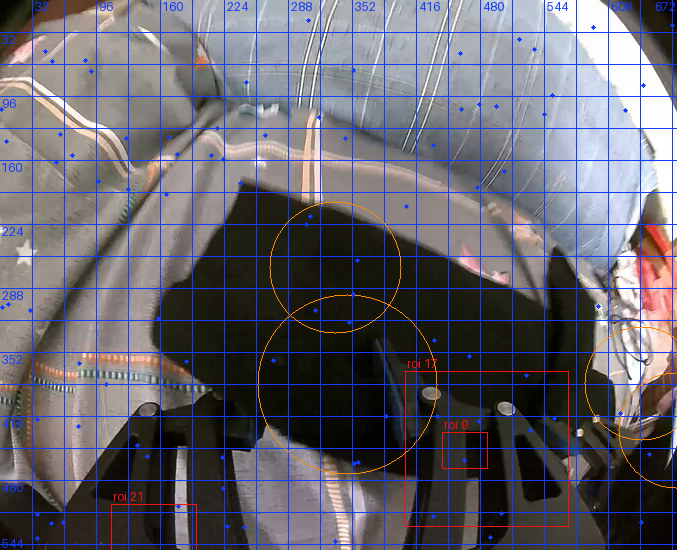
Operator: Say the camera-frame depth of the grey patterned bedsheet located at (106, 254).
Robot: 133 mm.
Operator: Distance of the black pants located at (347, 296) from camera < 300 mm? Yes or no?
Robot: Yes.
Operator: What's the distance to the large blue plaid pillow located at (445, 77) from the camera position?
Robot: 248 mm.
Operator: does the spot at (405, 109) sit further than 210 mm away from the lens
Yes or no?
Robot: Yes.
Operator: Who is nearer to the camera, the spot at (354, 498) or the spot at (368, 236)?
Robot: The spot at (354, 498).
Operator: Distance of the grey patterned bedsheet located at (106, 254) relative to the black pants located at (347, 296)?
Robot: 169 mm.
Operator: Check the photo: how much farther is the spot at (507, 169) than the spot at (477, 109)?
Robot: 62 mm.
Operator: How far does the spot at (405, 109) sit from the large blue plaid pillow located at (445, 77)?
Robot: 79 mm.
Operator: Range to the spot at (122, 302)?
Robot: 123 mm.
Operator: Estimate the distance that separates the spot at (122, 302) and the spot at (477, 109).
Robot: 452 mm.
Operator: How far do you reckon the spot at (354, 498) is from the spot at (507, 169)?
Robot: 477 mm.
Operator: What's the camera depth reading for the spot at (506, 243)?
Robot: 264 mm.
